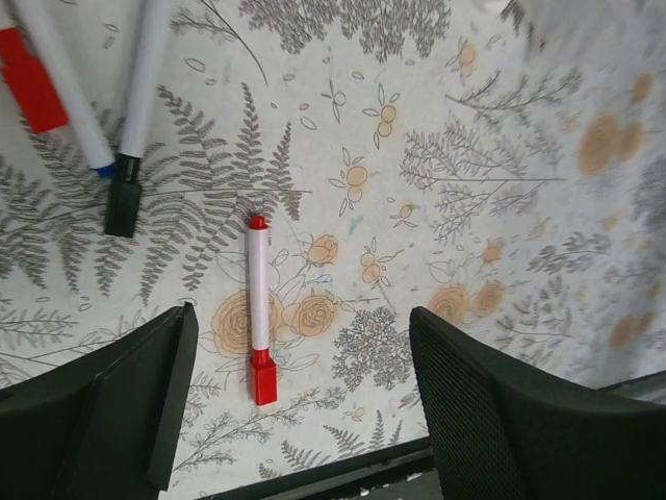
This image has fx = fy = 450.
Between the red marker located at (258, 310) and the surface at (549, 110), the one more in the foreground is the red marker located at (258, 310).
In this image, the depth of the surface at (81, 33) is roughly 16.2 cm.
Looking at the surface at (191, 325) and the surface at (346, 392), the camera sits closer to the surface at (191, 325).
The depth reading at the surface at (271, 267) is 23.6 cm.
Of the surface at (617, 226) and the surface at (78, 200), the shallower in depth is the surface at (78, 200).
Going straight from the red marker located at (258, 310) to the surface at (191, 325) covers 9.2 cm.
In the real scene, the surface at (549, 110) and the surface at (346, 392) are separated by 23.1 cm, point to point.
